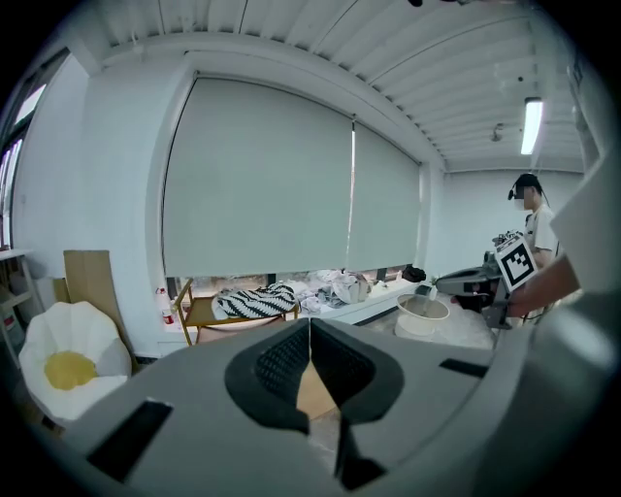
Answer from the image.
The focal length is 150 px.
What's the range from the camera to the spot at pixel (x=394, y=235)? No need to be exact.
Roughly 77 in
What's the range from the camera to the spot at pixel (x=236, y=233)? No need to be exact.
Roughly 43 in
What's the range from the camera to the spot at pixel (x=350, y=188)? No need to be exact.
Roughly 59 in
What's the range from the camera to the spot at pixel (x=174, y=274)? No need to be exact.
Roughly 35 in
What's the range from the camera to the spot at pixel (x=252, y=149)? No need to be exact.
Roughly 40 in
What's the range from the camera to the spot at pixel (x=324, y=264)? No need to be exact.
Roughly 59 in
